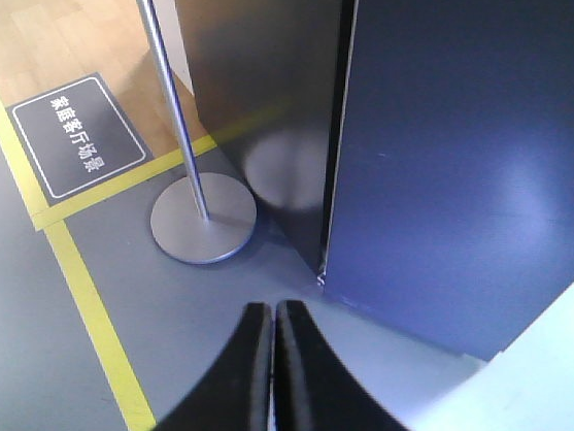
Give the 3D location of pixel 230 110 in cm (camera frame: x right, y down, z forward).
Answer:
(-13.1, -24.1, 116.3)

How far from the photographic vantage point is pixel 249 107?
3.393ft

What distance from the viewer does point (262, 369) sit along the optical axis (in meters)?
0.086

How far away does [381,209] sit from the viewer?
2.627ft

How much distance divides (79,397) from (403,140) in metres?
0.867

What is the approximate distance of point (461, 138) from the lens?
0.595 meters

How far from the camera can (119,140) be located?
147.4 centimetres

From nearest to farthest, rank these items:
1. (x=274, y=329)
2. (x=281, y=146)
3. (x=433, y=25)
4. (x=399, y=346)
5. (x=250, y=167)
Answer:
(x=274, y=329)
(x=433, y=25)
(x=281, y=146)
(x=399, y=346)
(x=250, y=167)

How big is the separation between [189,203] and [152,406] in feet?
1.616

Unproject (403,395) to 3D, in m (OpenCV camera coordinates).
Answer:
(0.235, 0.363, 1.052)

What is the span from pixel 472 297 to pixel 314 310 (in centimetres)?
40.6

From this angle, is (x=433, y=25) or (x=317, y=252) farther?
(x=317, y=252)

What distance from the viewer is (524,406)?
1036 mm

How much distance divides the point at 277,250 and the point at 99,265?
44.2cm

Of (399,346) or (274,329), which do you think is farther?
(399,346)

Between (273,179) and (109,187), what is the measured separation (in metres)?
0.517

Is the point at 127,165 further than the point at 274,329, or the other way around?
the point at 127,165

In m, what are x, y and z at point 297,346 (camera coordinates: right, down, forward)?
(0.002, 0.024, 0.094)

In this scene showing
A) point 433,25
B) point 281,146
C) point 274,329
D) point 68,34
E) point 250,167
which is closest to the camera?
point 274,329

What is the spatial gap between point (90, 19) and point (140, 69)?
0.353 m

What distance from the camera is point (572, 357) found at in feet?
3.573

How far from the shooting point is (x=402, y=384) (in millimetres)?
1064

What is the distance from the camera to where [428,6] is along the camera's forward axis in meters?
0.506
